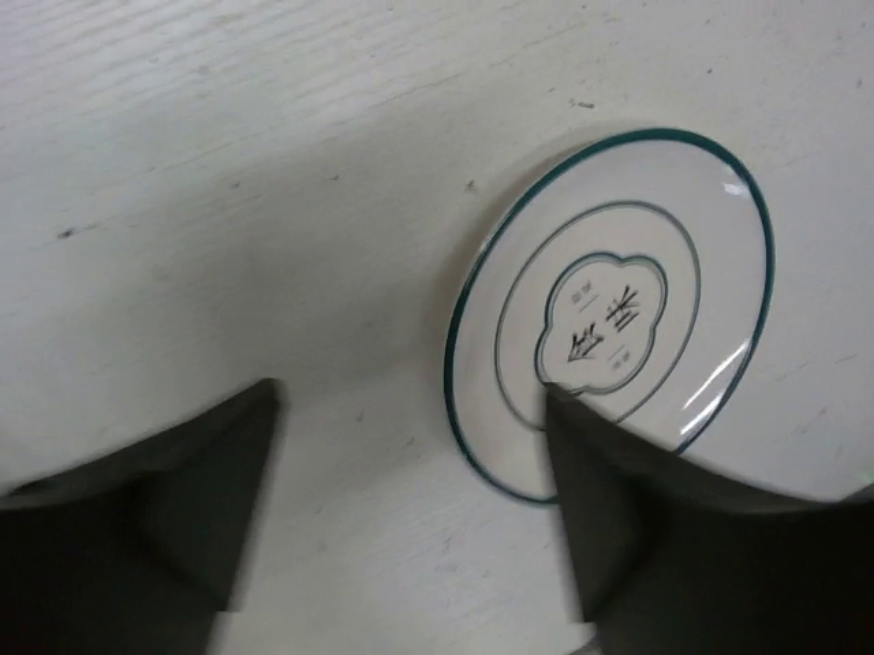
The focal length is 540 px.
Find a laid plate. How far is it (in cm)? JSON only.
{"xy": [617, 287], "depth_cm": 25.3}
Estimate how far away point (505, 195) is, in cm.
21.9
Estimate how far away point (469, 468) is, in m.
0.273
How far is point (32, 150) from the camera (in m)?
0.165
